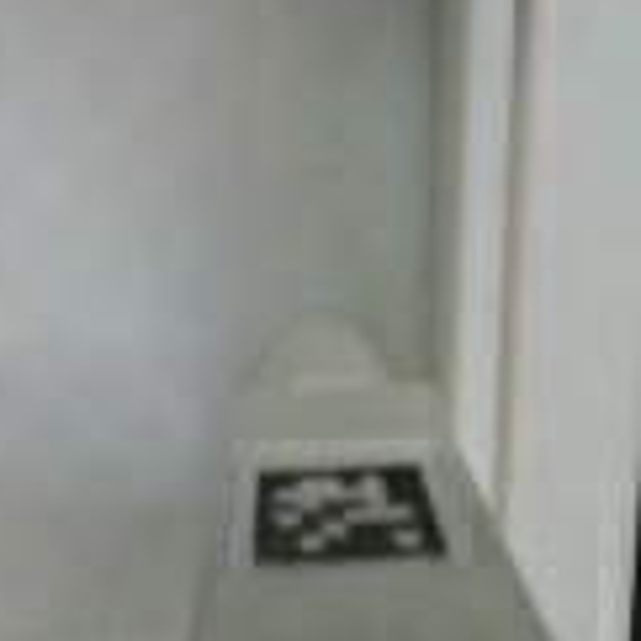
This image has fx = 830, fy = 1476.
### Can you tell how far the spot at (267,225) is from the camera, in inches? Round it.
It's about 6 in away.

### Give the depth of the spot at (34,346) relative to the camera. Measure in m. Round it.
I'd say 0.15 m.

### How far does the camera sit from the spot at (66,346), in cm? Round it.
15 cm, roughly.

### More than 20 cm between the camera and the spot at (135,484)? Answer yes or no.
No.

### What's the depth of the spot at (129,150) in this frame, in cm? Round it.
The depth is 15 cm.

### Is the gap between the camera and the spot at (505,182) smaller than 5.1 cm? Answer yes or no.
No.

